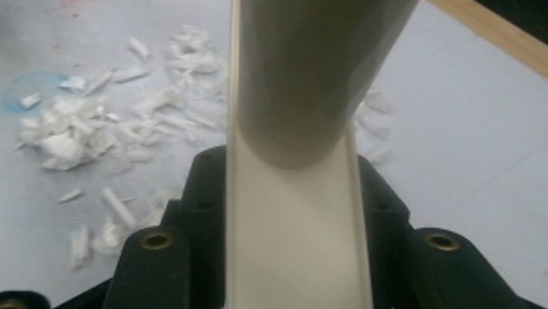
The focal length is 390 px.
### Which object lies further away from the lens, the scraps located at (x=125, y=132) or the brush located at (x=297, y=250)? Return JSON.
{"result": "scraps"}

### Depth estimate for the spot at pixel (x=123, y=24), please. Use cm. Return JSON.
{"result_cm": 33.2}

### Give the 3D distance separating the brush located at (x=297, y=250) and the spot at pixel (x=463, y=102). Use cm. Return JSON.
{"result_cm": 30.6}

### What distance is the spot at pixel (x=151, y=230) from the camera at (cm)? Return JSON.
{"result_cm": 7.4}

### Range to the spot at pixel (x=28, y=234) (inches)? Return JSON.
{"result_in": 7.9}

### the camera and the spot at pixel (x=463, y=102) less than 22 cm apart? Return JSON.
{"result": false}

